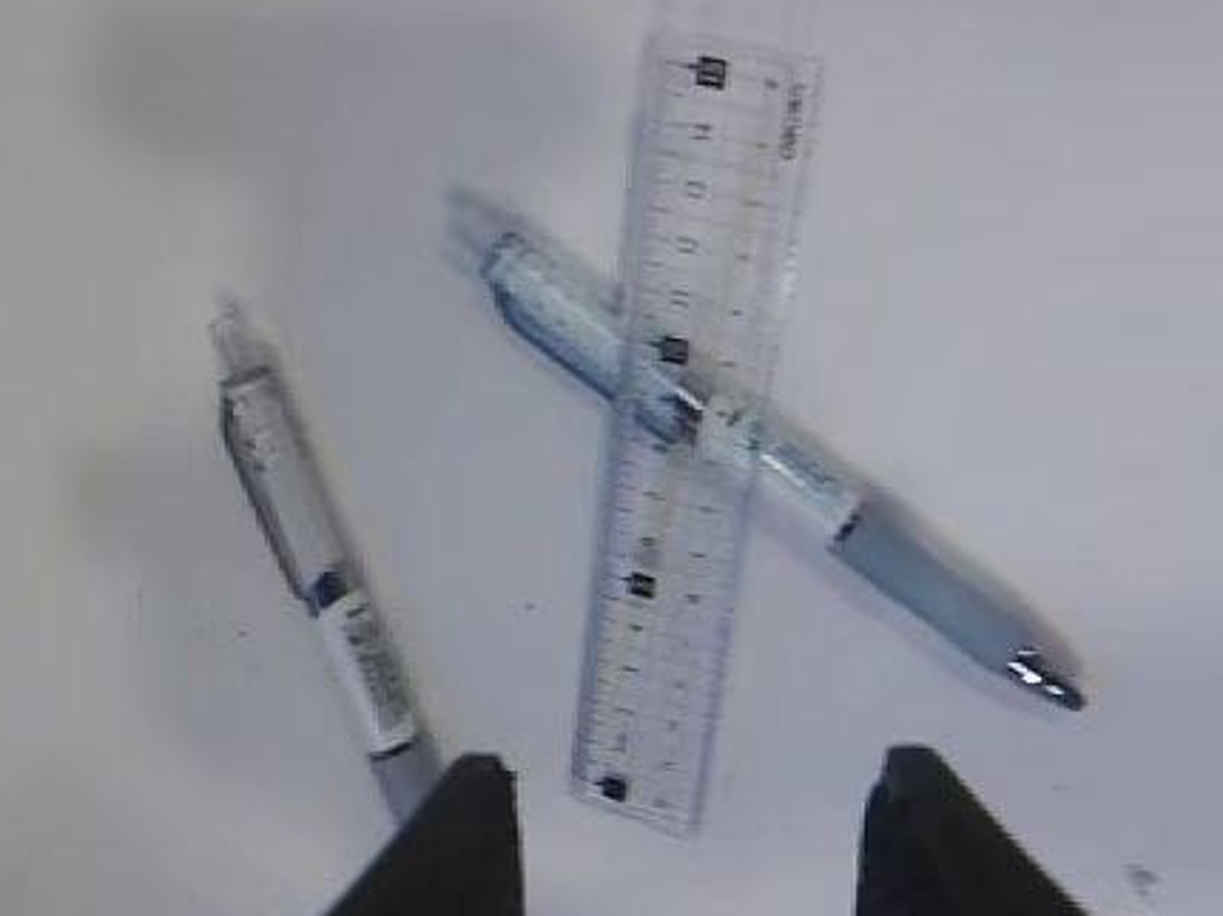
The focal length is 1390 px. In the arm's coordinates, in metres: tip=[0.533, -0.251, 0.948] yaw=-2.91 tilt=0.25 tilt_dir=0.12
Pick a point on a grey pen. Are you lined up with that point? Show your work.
Grey pen: at (268, 445)
Going straight down, the gripper lands at: (866, 326)
Error right in the picture ≈ -0.119 m
Error up in the picture ≈ -0.030 m
Picture right, in the arm's axes = (cos(yaw), sin(yaw)) = (cos(-2.91), sin(-2.91)) = (-0.973, -0.230)
Picture up, in the arm's axes = (-sin(yaw), cos(yaw)) = (0.230, -0.973)
Move = error right * picture right + error up * picture up = -0.119 * (-0.973, -0.230) + (-0.030) * (0.230, -0.973) = (0.109, 0.057) m
Target = tip + move = (0.533, -0.251) + (0.109, 0.057) = (0.642, -0.194) m
Distance to move = sqrt(0.109^2 + 0.057^2) = 0.123 m
Lined up (within 0.02 m)? 0.123 >= 0.02, so no
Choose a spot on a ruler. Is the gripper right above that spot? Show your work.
Ruler: at (729, 109)
Going straight down, the gripper lands at: (866, 326)
Error right in the picture ≈ -0.027 m
Error up in the picture ≈ 0.038 m
Picture right, in the arm's axes = (cos(yaw), sin(yaw)) = (cos(-2.91), sin(-2.91)) = (-0.973, -0.230)
Picture up, in the arm's axes = (-sin(yaw), cos(yaw)) = (0.230, -0.973)
Move = error right * picture right + error up * picture up = -0.027 * (-0.973, -0.230) + 0.038 * (0.230, -0.973) = (0.035, -0.031) m
Target = tip + move = (0.533, -0.251) + (0.035, -0.031) = (0.568, -0.282) m
Distance to move = sqrt(0.035^2 + (-0.031)^2) = 0.047 m
Lined up (within 0.02 m)? 0.047 >= 0.02, so no
